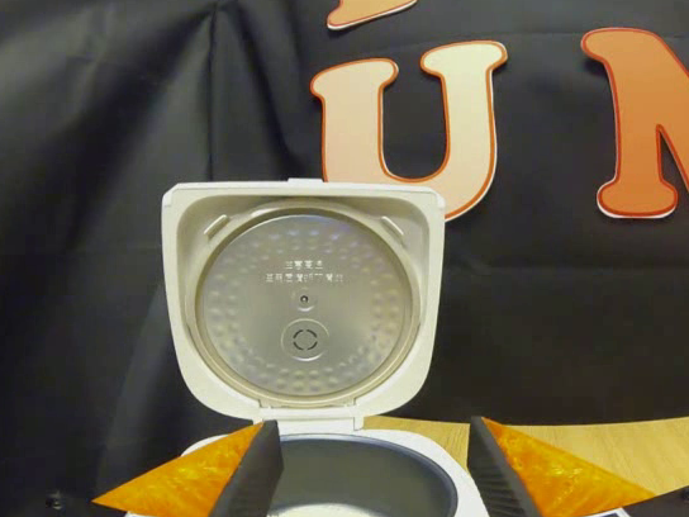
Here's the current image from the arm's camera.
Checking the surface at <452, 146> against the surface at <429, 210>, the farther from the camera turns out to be the surface at <452, 146>.
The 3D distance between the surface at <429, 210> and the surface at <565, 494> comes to 28.3 centimetres.
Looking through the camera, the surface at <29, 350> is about 49.8 centimetres away.
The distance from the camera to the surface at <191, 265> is 34.2 centimetres.
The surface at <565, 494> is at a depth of 8.1 centimetres.
